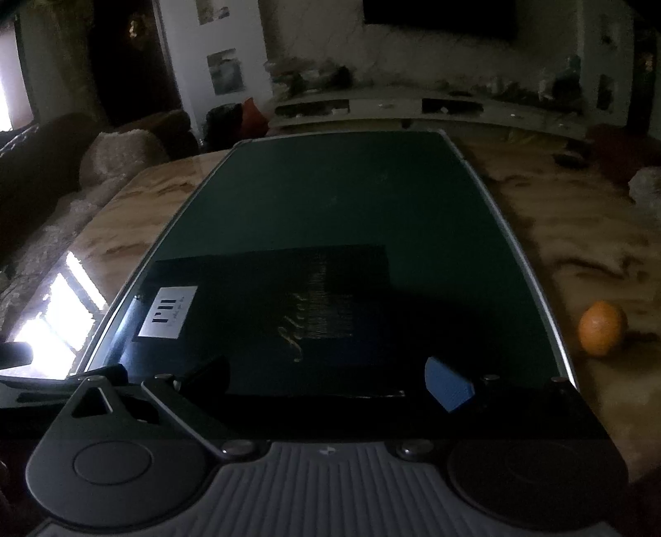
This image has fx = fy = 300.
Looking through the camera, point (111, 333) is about 33 cm away.
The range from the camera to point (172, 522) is 3 cm.
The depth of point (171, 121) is 128 cm.
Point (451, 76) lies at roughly 160 cm from the camera.
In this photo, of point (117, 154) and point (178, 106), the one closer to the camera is point (117, 154).
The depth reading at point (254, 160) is 66 cm.
